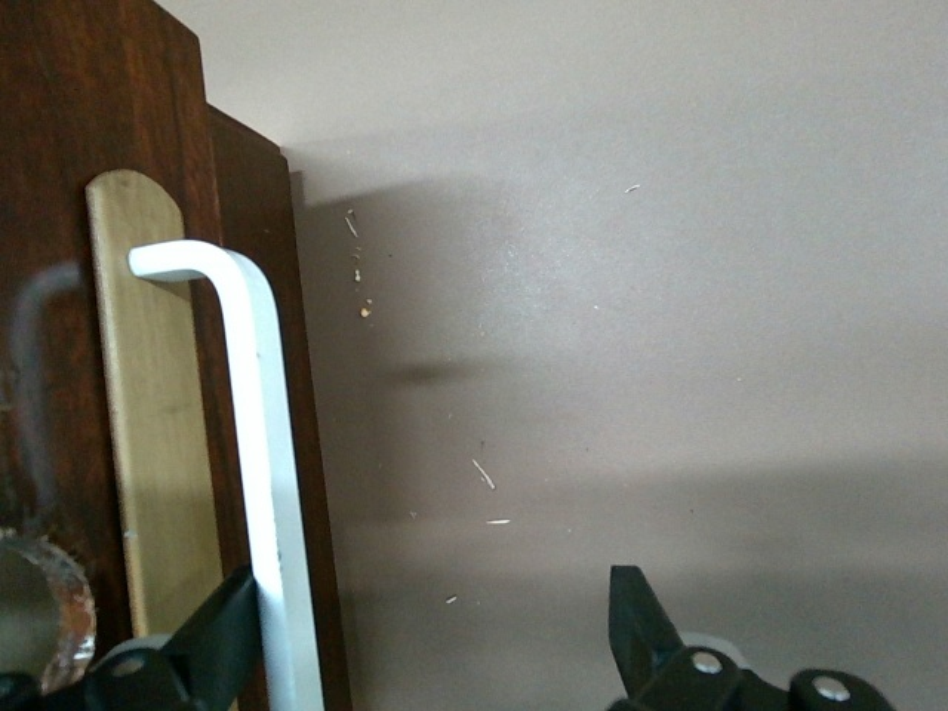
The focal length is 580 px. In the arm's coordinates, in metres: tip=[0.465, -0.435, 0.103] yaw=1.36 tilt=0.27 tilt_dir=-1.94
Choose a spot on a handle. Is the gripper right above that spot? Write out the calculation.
Handle: pixel (182, 259)
Spot straight below the gripper: (518, 482)
Gap right in the picture ≈ -0.059 m
Gap up in the picture ≈ 0.091 m
Picture right, in the arm's axes = (cos(yaw), sin(yaw)) = (cos(1.36), sin(1.36)) = (0.209, 0.978)
Picture up, in the arm's axes = (-sin(yaw), cos(yaw)) = (-0.978, 0.209)
Move = gap right × picture right + gap up × picture up = -0.059 × (0.209, 0.978) + 0.091 × (-0.978, 0.209) = (-0.101, -0.039) m
Goal = tip + move = (0.465, -0.435) + (-0.101, -0.039) = (0.364, -0.474) m
Distance to move = √((-0.101)² + (-0.039)²) = 0.108 m
Lined up (within 0.02 m)? 0.108 ≥ 0.02, so no
